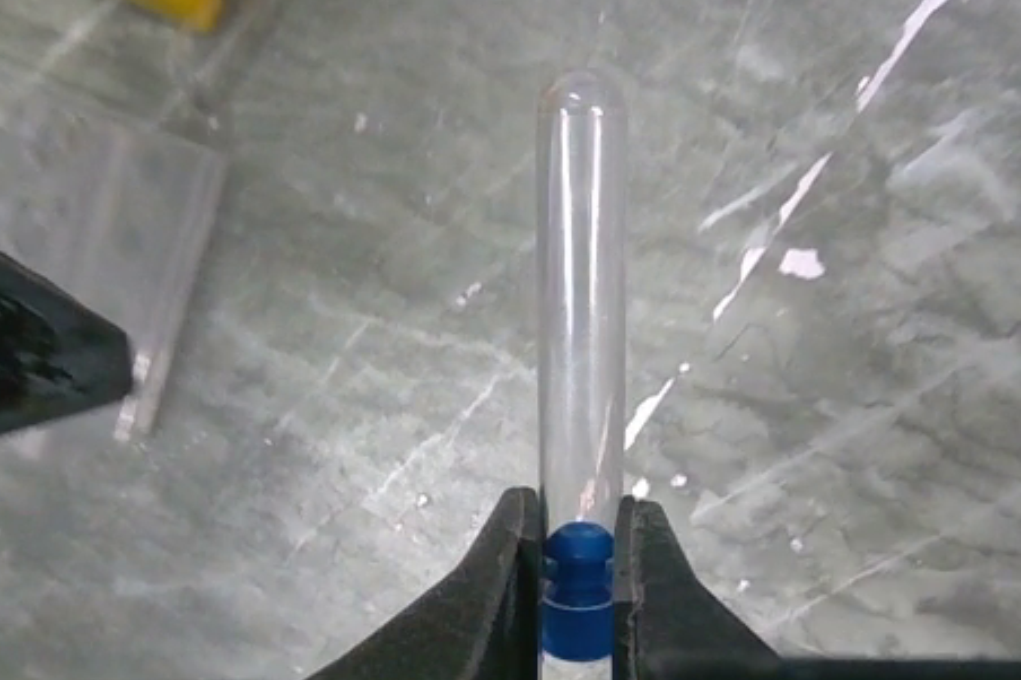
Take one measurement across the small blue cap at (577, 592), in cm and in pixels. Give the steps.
Actual span ≈ 1.9 cm
Edge pixels: (576, 660), (579, 523)
Span in the image = √((579 − 576)² + (660 − 523)²) = 137 px
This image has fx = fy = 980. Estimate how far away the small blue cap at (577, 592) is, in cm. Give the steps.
Depth = focal length × actual span ÷ span in the image = 980 × 1.9 ÷ 137 = 13.6 cm
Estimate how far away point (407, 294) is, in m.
0.226
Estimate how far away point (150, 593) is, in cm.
24.7
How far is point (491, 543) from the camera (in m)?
0.124
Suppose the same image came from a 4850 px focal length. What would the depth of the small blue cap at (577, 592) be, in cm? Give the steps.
Depth = focal length × actual span ÷ span in the image = 4850 × 1.9 ÷ 137 = 67.3 cm
